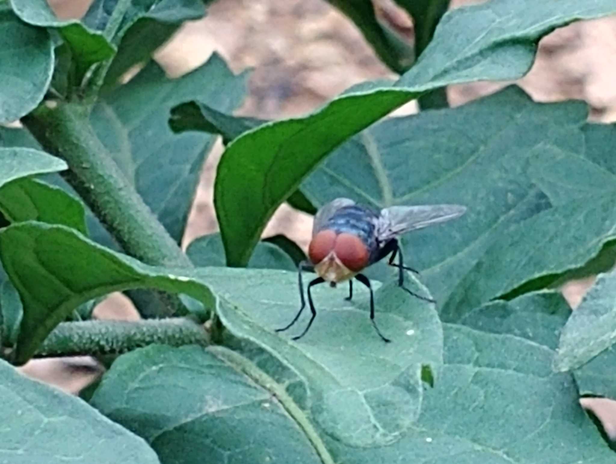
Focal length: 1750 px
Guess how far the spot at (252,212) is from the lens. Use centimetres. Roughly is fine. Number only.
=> 12
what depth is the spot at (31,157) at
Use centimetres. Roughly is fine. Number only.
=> 10
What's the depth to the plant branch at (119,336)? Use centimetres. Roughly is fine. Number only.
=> 11
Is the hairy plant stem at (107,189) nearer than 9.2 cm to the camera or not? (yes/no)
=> No.
